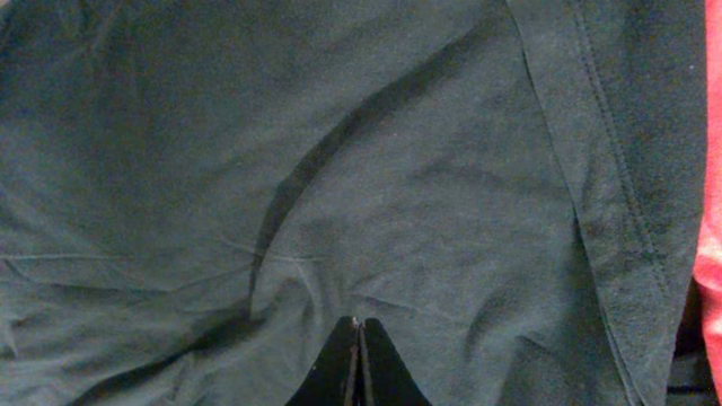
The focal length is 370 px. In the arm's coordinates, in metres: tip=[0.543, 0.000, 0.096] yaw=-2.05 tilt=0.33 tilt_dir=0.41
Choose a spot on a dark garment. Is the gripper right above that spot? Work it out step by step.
Dark garment: pixel (291, 164)
Spot straight below the gripper: (408, 228)
Error right in the image: about -0.064 m
Error up in the image: about 0.031 m
Image right, in the arm's axes = (cos(yaw), sin(yaw)) = (cos(-2.05), sin(-2.05)) = (-0.461, -0.887)
Image up, in the arm's axes = (-sin(yaw), cos(yaw)) = (0.887, -0.461)
Move = error right * image right + error up * image up = -0.064 * (-0.461, -0.887) + 0.031 * (0.887, -0.461) = (0.057, 0.042) m
New position = tip + move = (0.543, 0.000) + (0.057, 0.042) = (0.600, 0.042) m
Distance to move = sqrt(0.057^2 + 0.042^2) = 0.071 m
Lined up (within 0.02 m)? 0.071 >= 0.02, so no
